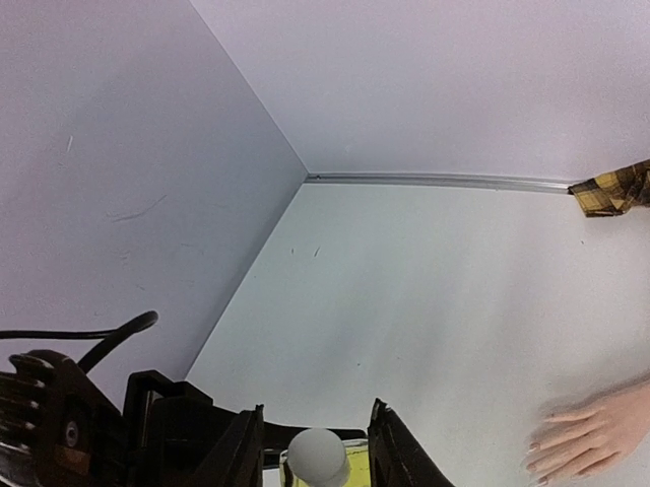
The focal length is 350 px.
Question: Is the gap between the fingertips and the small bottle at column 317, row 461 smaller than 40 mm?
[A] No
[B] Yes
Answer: B

